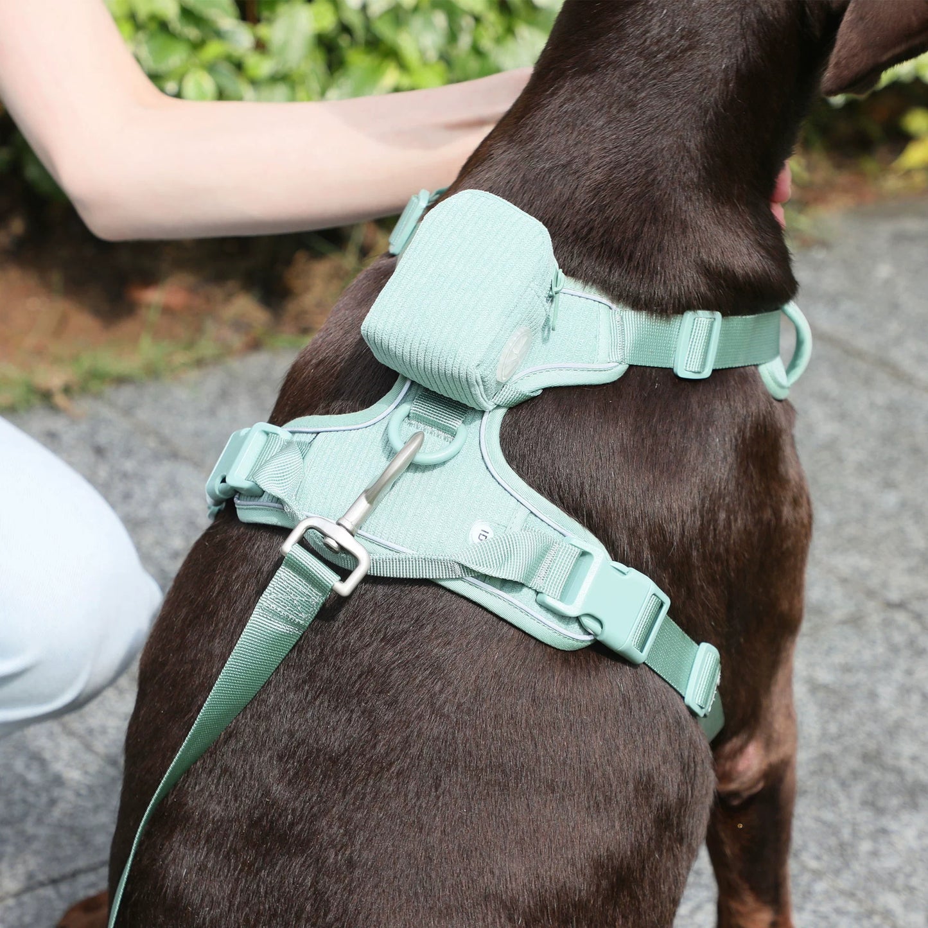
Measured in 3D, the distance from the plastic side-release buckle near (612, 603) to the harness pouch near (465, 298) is 0.177 meters.
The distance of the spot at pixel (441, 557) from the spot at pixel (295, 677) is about 0.102 meters.
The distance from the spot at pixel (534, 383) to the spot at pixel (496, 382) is 0.033 meters.
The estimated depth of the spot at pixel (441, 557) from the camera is 0.880 meters.
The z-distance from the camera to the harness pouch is 0.882 meters.
